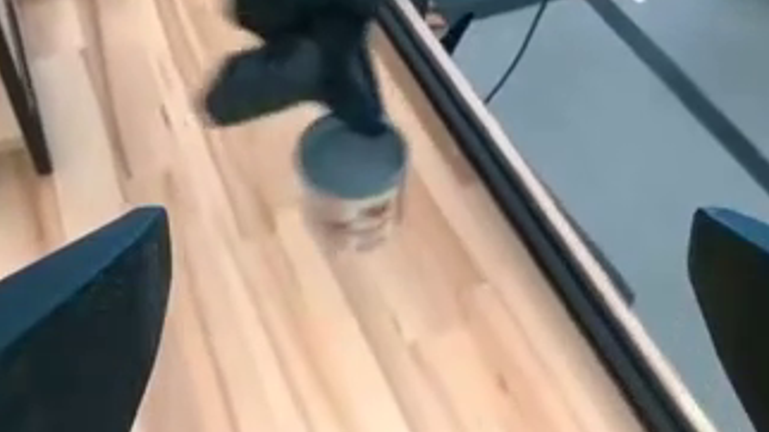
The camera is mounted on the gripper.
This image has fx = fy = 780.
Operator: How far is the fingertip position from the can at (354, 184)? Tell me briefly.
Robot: About 0.324 m.
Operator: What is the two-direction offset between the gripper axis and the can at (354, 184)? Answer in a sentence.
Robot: Move 0.019 m to the left and 0.138 m down.
